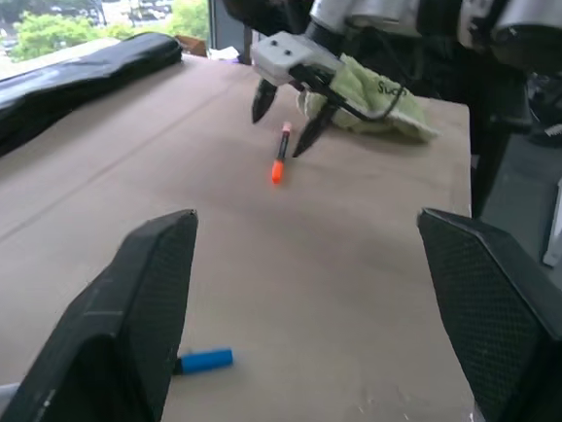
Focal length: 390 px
* **point [148, 92] observed depth:** 60.7 centimeters
* **point [4, 85] depth estimate:** 50.6 centimeters
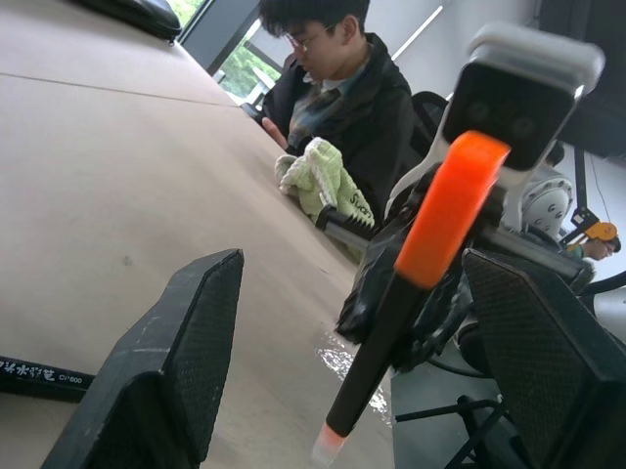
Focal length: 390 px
* **point [573, 102] observed depth:** 12.9 centimeters
* **point [240, 184] depth estimate:** 42.4 centimeters
